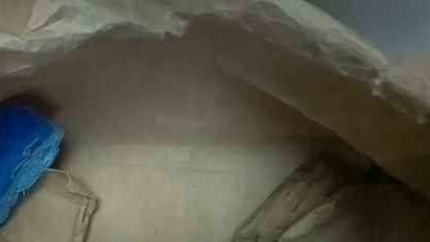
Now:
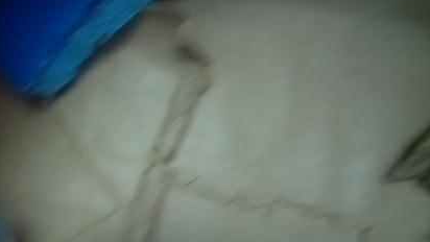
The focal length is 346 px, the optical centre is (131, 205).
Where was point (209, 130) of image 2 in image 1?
[102, 237]
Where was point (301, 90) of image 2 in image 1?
[159, 202]
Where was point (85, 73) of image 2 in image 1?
[17, 207]
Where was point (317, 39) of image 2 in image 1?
[167, 165]
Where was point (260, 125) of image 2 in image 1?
[135, 229]
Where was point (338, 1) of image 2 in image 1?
[177, 138]
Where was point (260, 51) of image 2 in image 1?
[129, 179]
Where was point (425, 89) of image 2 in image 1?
[247, 188]
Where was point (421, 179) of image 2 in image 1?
out of view
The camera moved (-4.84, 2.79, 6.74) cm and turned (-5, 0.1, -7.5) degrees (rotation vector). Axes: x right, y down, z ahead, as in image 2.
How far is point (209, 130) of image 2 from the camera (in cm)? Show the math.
Same point in image 1: (102, 237)
Lens distortion: small
Corrected for the turn = (102, 237) rotated by (5, -0.1, 7.5) degrees = (100, 203)
Disparity in x = 100 - 209 = -109 px
Pixels from centre = 100 - 131 = -31 px
Depth = (focal length * move right - pixels from centre * move ahead) / disparity = (346 * (-4.84) - (-31) * 6.74) / (-109) = (-1674.64 - (-208.94)) / (-109) = -1465.7 / (-109) = 13.4 cm
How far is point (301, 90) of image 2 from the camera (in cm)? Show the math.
Same point in image 1: (159, 202)
Lens distortion: too large to triangulate
Depth: about 13.0 cm
